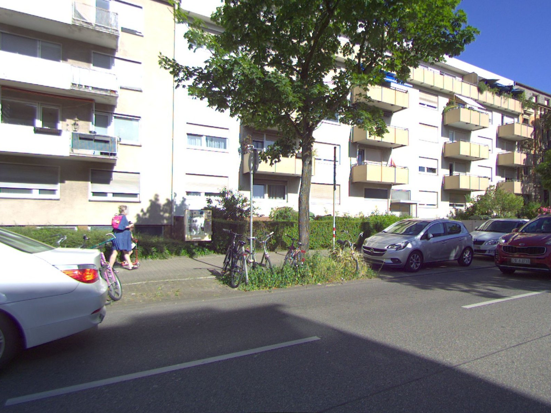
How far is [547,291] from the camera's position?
6265 millimetres

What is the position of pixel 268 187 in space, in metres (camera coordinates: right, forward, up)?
(-0.41, 21.58, 1.17)

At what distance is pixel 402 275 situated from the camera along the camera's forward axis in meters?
8.47

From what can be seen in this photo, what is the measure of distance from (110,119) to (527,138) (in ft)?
132

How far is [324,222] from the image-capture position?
45.9ft

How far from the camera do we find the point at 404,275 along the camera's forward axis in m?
8.40

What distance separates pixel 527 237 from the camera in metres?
8.61

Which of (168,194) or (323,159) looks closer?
(168,194)

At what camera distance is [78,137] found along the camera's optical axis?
15.1 meters

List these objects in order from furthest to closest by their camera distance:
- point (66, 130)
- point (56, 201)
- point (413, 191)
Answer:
point (413, 191) → point (56, 201) → point (66, 130)

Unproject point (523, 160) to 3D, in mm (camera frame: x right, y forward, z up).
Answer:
(24535, 32851, 4327)

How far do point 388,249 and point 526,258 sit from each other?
11.3 feet

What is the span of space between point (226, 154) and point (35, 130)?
9.02 m

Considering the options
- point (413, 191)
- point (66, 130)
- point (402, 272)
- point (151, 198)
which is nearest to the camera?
point (402, 272)

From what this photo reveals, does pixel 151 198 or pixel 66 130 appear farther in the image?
pixel 151 198

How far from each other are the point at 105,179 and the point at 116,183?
0.50 m

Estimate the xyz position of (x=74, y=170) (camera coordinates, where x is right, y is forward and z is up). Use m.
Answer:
(-9.46, 16.32, 1.63)

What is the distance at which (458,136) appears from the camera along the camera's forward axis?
100 feet

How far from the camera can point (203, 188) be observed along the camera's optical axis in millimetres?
19629

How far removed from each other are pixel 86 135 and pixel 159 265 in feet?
30.6

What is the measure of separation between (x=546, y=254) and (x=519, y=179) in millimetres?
30022

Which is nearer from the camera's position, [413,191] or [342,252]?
[342,252]

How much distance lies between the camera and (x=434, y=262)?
10.7 meters
